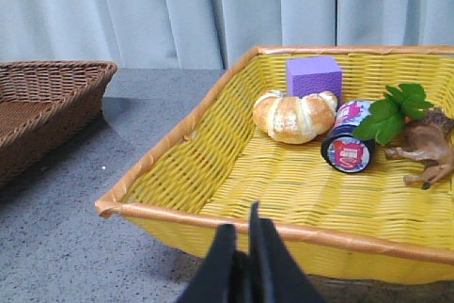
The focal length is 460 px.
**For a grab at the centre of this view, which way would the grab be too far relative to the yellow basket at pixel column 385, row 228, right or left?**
left

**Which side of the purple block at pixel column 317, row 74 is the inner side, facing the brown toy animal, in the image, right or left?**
right

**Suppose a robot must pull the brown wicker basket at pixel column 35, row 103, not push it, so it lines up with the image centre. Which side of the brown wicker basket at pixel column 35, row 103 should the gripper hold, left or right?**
right

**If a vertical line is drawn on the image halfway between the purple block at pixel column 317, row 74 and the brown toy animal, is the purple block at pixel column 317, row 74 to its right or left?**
left

